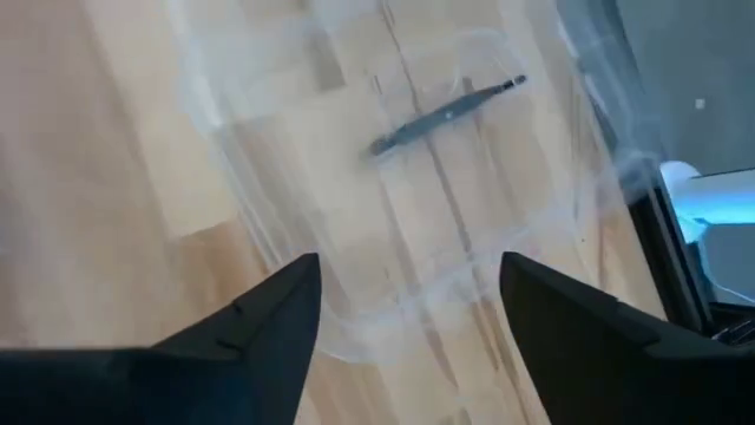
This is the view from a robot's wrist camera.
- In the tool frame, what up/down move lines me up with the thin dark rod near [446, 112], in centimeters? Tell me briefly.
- You'd move 2.7 cm up.
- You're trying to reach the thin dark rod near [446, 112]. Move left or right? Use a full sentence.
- To line up with the thin dark rod near [446, 112], the gripper must shift right.
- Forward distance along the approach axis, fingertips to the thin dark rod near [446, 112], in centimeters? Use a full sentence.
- The fingertips would draw even with the thin dark rod near [446, 112] after a forward move of 16.9 cm.
